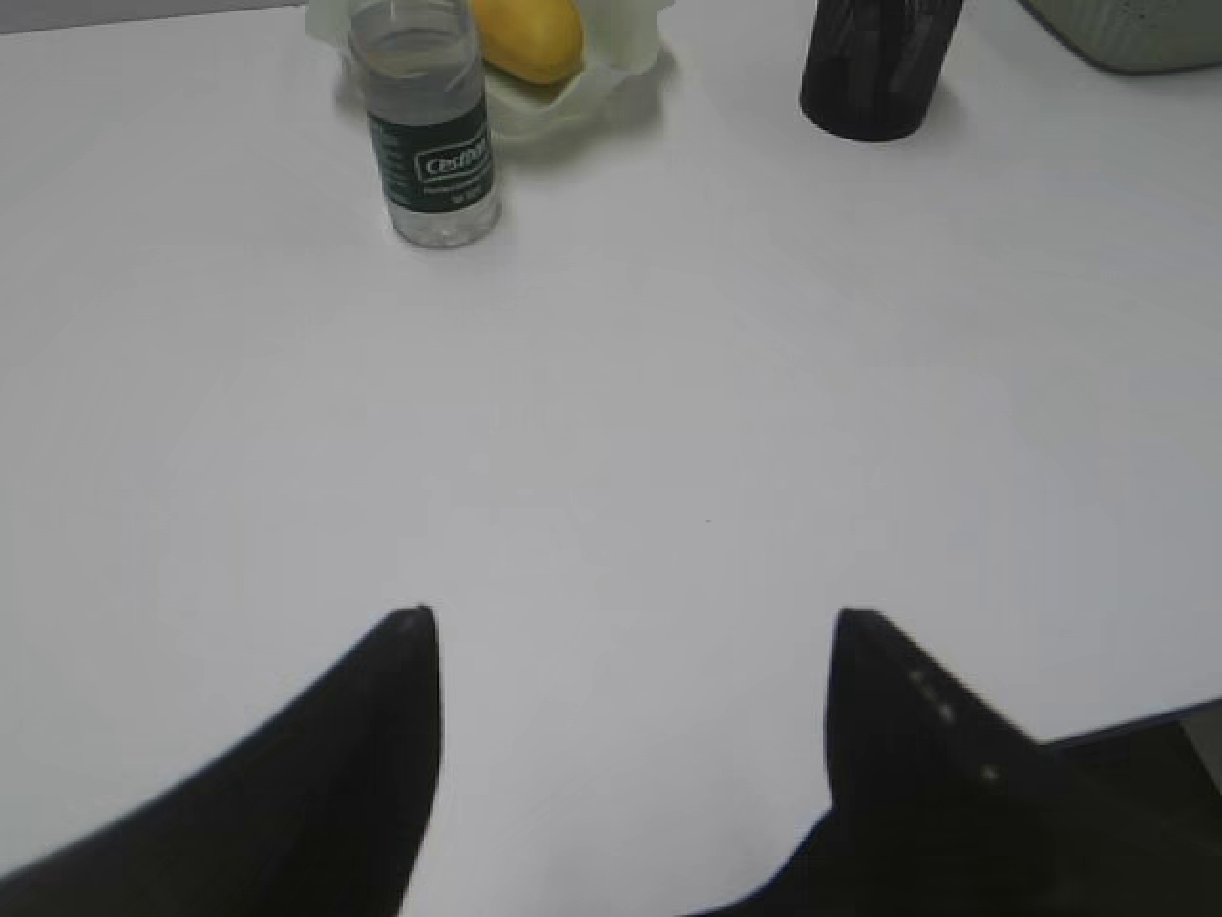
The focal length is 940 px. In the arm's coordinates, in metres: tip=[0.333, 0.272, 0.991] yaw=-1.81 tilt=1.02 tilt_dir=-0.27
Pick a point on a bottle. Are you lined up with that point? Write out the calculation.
Bottle: pixel (417, 65)
Going straight down, the gripper lands: below the image
Offset right in the image ≈ -0.086 m
Offset up in the image ≈ 0.334 m
Image right, in the arm's axes = (cos(yaw), sin(yaw)) = (cos(-1.81), sin(-1.81)) = (-0.237, -0.972)
Image up, in the arm's axes = (-sin(yaw), cos(yaw)) = (0.972, -0.237)
Move = offset right × image right + offset up × image up = -0.086 × (-0.237, -0.972) + 0.334 × (0.972, -0.237) = (0.345, 0.004) m
New position = tip + move = (0.333, 0.272) + (0.345, 0.004) = (0.678, 0.276) m
Distance to move = √(0.345² + 0.004²) = 0.345 m
Lined up (within 0.02 m)? 0.345 ≥ 0.02, so no
